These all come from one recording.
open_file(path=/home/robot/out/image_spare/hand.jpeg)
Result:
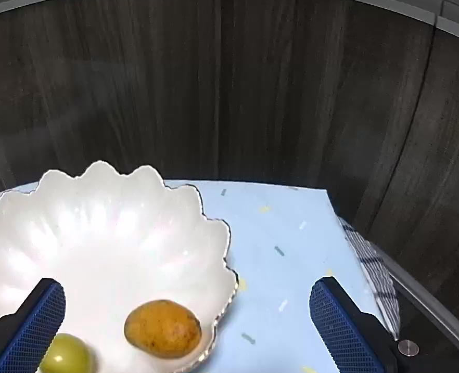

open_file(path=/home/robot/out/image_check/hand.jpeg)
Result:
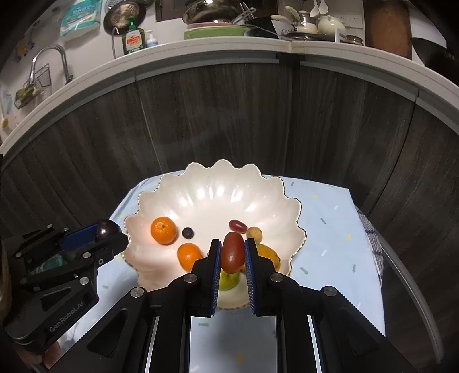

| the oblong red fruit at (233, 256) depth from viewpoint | 4 inches |
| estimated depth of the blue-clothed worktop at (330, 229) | 11 inches |
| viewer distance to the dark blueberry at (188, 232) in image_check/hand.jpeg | 12 inches |
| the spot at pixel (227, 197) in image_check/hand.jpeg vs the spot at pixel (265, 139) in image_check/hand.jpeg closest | The spot at pixel (227, 197) in image_check/hand.jpeg |
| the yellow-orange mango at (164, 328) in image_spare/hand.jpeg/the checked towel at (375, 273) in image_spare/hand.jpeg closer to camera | The yellow-orange mango |
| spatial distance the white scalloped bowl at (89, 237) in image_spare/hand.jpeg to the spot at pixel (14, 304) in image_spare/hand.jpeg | 5 inches |
